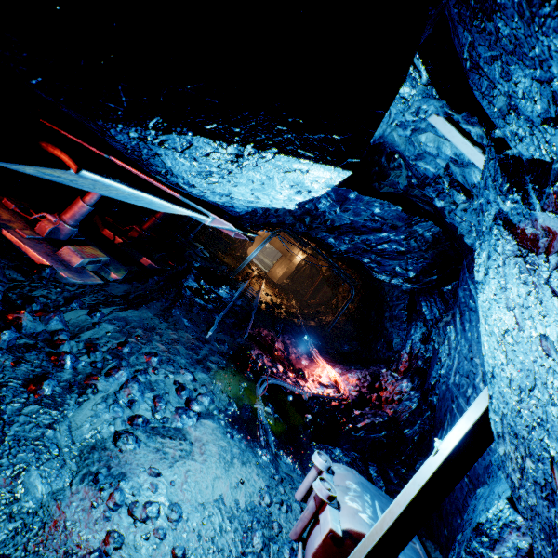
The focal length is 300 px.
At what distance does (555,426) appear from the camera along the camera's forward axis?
1076 mm

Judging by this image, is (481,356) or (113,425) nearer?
(113,425)

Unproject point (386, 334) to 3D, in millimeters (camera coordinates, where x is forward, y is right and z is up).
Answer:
(10817, 3906, -2018)

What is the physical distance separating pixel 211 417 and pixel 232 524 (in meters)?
1.46

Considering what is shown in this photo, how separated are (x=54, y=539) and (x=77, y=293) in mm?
3221

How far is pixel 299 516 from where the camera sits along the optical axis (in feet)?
11.8

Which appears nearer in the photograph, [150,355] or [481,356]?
[481,356]

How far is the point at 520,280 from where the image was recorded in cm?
117

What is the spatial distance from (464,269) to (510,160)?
3260 mm

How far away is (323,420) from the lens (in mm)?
6913

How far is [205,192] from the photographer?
177 centimetres

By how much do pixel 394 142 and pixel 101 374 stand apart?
4352 mm

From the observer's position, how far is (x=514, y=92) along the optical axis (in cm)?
99

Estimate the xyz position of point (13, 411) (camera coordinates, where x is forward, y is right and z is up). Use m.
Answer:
(2.31, -2.09, -1.04)

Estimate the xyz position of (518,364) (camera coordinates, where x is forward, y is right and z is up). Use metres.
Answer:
(1.31, 1.06, -0.38)

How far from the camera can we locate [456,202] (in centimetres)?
326

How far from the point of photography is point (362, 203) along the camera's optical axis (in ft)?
18.4

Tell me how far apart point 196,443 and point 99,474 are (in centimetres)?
127

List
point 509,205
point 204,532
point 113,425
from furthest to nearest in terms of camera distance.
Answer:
point 113,425, point 204,532, point 509,205

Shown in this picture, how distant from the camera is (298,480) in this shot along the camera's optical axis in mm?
4244

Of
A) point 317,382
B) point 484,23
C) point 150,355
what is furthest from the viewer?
point 317,382

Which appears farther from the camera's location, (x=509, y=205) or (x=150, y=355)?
(x=150, y=355)

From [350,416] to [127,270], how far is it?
587 cm
